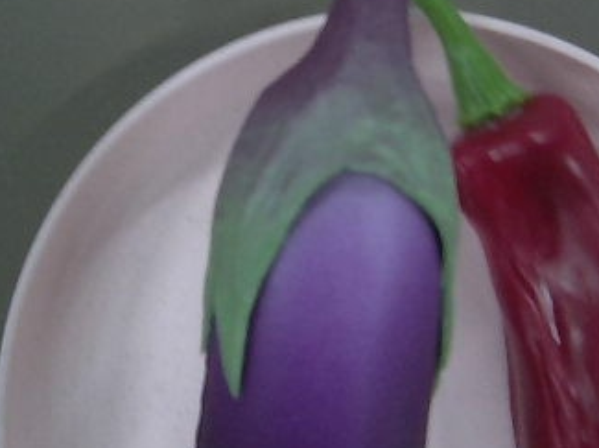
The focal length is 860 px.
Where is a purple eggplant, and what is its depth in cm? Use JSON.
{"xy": [328, 284], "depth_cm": 11.0}
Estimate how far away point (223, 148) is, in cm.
23.1
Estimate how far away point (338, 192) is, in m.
0.114
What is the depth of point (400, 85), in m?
0.125
